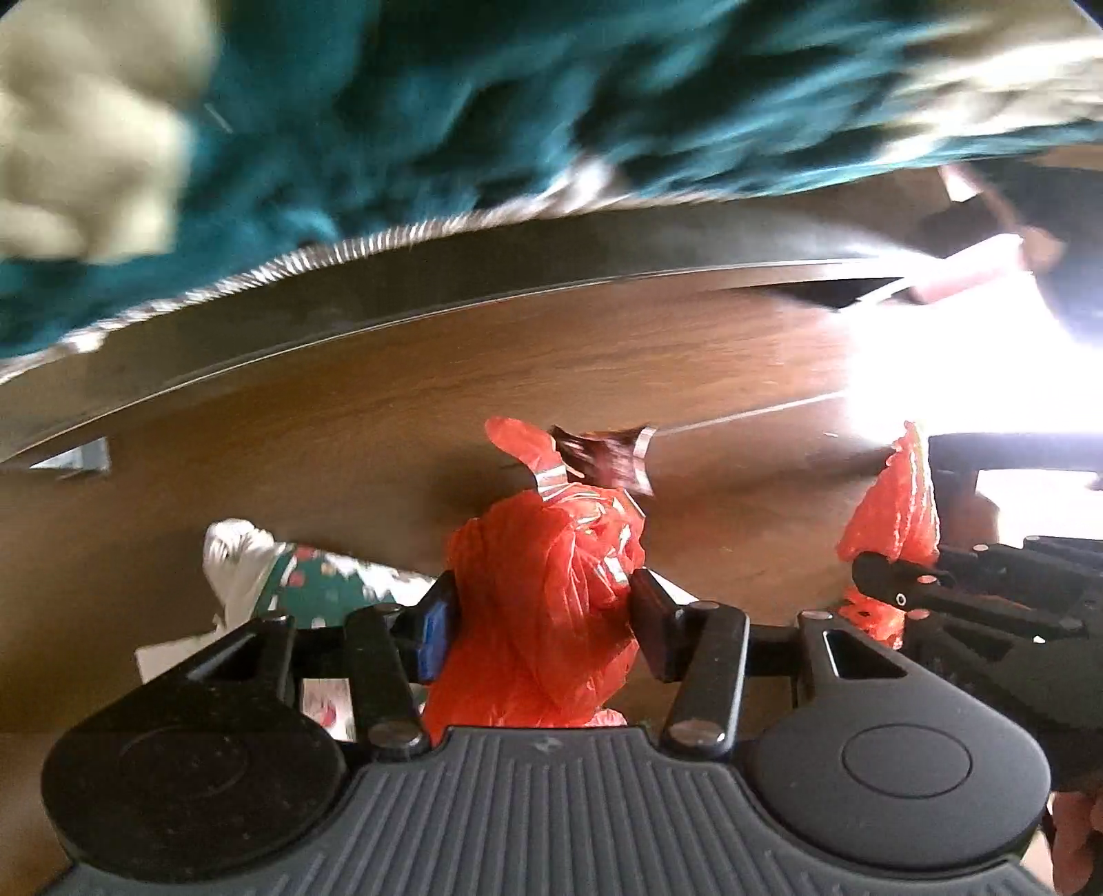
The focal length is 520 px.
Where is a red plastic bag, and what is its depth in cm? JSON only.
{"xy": [551, 607], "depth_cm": 11.4}
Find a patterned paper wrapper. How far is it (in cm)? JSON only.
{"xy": [318, 586], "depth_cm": 22.1}
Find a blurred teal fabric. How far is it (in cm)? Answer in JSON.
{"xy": [413, 103], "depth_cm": 5.1}
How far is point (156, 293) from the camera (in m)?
0.071
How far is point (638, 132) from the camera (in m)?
0.070
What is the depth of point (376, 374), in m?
0.292
